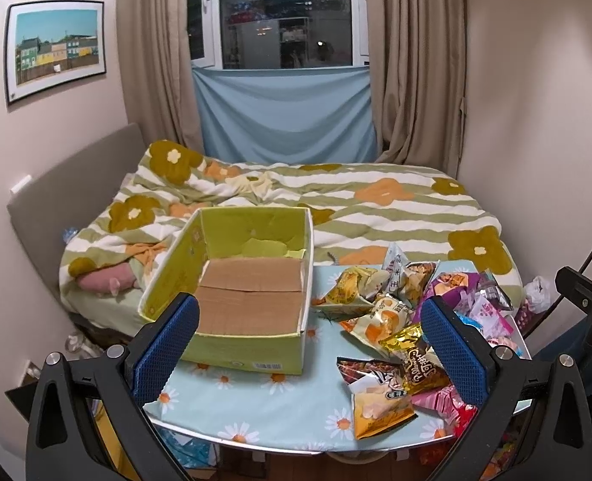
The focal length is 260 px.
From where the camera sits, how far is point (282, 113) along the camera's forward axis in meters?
1.533

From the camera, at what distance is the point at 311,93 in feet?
4.770

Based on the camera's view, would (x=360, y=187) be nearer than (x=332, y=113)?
Yes

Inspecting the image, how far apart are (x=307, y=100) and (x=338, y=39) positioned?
482 millimetres

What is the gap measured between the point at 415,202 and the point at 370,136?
2.245 feet

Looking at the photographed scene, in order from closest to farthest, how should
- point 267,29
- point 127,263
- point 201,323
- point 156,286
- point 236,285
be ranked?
point 156,286
point 201,323
point 236,285
point 127,263
point 267,29

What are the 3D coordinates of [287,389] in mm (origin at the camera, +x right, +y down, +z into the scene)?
(-17, 236, 367)

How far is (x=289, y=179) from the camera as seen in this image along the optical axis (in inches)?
53.08

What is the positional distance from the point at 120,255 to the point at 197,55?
1365 mm

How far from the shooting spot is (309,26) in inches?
49.07

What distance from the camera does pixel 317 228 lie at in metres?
1.013

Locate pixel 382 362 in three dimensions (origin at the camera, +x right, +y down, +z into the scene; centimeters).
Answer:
(12.7, 18.7, 35.2)

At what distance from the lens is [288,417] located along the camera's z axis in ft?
1.066

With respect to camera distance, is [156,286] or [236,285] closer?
[156,286]

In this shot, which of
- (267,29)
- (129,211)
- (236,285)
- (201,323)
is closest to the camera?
(201,323)

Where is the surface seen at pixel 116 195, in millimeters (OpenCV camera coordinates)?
(-1022, -238, 1214)

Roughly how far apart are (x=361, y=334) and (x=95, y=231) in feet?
3.794

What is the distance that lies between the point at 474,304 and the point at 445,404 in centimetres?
17.9

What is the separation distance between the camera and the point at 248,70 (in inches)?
55.04

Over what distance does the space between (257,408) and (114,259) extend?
80.8cm

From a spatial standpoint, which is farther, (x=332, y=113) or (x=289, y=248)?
(x=332, y=113)

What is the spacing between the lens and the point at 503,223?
3.486ft

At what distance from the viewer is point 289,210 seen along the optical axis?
0.566 meters
